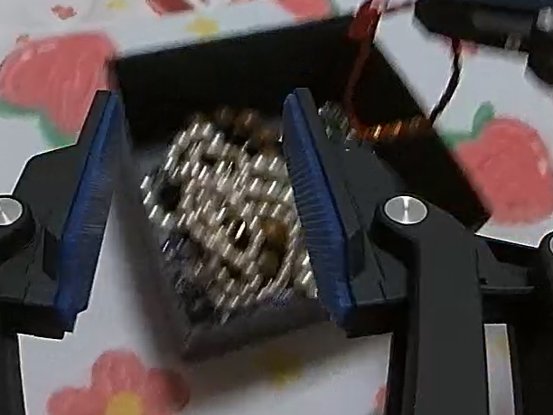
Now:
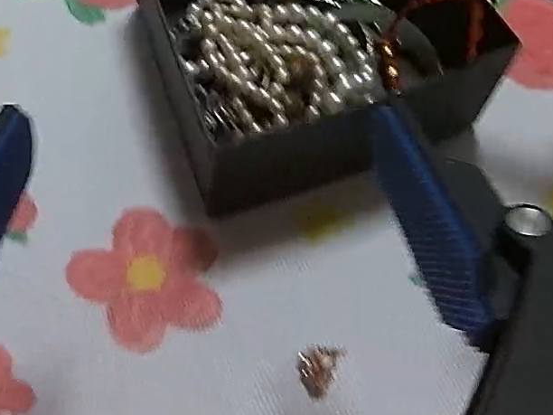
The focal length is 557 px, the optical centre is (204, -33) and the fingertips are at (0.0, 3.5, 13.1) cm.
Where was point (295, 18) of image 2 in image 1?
[271, 172]
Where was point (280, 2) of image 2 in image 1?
[257, 150]
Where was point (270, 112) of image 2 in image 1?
[244, 274]
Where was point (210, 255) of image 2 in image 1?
[183, 395]
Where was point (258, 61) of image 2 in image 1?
[234, 220]
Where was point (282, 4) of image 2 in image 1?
[258, 154]
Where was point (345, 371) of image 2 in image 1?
out of view
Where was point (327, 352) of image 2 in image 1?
out of view
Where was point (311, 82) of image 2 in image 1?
[284, 245]
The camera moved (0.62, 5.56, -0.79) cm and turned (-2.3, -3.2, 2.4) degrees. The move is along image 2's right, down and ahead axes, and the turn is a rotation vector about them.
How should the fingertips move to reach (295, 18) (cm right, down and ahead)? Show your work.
Match in image 1: (271, 172)
Lens distortion: too large to triangulate
Estimated depth ≈ 23.4 cm
Right of the camera = (x − centre x) × depth / focal length = (295 − 204) × 23.4 / 557 = 3.8 cm
Down from the camera = (y − centre y) × depth / focal length = (18 − (-33)) × 23.4 / 557 = 2.1 cm
Offset = (right, down, depth) − fingertips = (3.8, 2.1, 23.4) − (0.0, 3.5, 13.1) = (3.8, -1.4, 10.3) cm
Between the fingers? no
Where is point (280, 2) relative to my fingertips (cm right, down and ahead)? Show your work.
Match in image 1: (257, 150)
Lens distortion: small
Without the rotation = (257, 150) rotated by (2.3, 3.2, -2.4) degrees = (295, 124)
Parallax in y = 124 − 2 = 122 px
Pixels from centre = 124 − (-33) = 157 px
Depth = (focal length × move down − pixels from centre × move ahead) / parallax = (557 × 5.56 − 157 × (-0.79)) / 122 = (3096.92 − (-124.03)) / 122 = 3220.95 / 122 = 26.4 cm
Right of the camera = (x − centre x) × depth / focal length = (280 − 204) × 26.4 / 557 = 3.6 cm
Down from the camera = (y − centre y) × depth / focal length = (2 − (-33)) × 26.4 / 557 = 1.7 cm
Offset = (right, down, depth) − fingertips = (3.6, 1.7, 26.4) − (0.0, 3.5, 13.1) = (3.6, -1.8, 13.3) cm
Between the fingers? no
